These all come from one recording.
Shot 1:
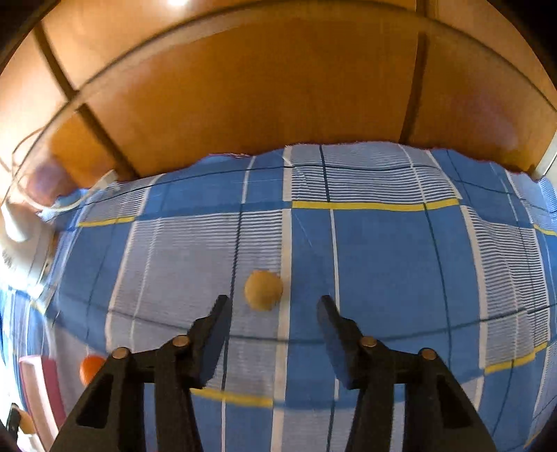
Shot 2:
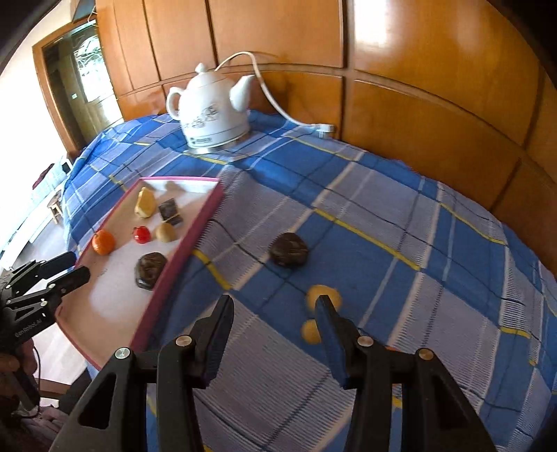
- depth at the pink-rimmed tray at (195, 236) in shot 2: 0.252 metres
